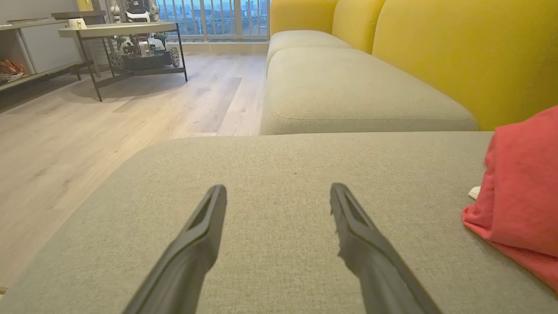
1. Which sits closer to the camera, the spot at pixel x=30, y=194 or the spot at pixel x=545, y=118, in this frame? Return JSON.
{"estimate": "spot at pixel x=545, y=118"}
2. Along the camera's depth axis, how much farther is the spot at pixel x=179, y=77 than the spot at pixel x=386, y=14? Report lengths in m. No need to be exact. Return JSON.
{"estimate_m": 0.9}
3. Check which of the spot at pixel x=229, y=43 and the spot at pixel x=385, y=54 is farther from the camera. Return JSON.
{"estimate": "spot at pixel x=229, y=43"}
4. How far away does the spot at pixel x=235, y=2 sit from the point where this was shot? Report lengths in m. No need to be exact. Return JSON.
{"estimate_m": 3.1}
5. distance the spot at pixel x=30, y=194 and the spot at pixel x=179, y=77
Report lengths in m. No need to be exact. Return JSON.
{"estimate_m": 1.5}
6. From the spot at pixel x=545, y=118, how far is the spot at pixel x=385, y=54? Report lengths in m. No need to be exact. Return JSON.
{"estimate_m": 1.1}
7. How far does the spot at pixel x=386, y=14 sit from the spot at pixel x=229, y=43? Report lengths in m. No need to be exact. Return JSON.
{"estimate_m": 2.4}
